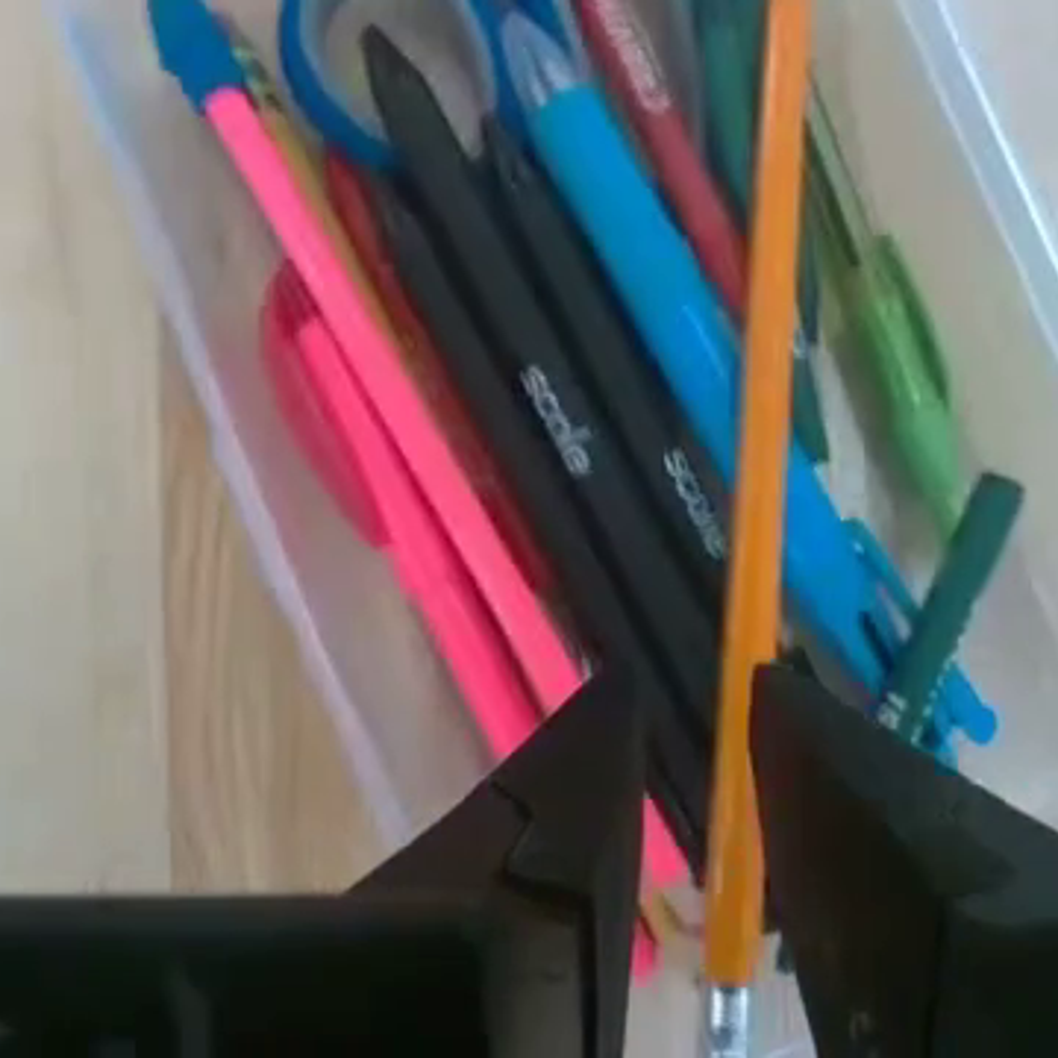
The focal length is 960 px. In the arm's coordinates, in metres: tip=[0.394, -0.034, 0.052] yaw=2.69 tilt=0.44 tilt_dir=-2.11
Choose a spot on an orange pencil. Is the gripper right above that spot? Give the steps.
Orange pencil: at (759, 351)
Where the gripper would land: (668, 678)
Error right in the image ~ 0.013 m
Error up in the image ~ 0.049 m
Image right, in the arm's axes = (cos(yaw), sin(yaw)) = (cos(2.69), sin(2.69)) = (-0.900, 0.436)
Image up, in the arm's axes = (-sin(yaw), cos(yaw)) = (-0.436, -0.900)
Move = error right * image right + error up * image up = 0.013 * (-0.900, 0.436) + 0.049 * (-0.436, -0.900) = (-0.033, -0.038) m
Goal = tip + move = (0.394, -0.034) + (-0.033, -0.038) = (0.361, -0.072) m
Length of the move = sqrt((-0.033)**2 + (-0.038)**2) = 0.050 m
Lined up (within 0.02 m)? 0.050 >= 0.02, so no
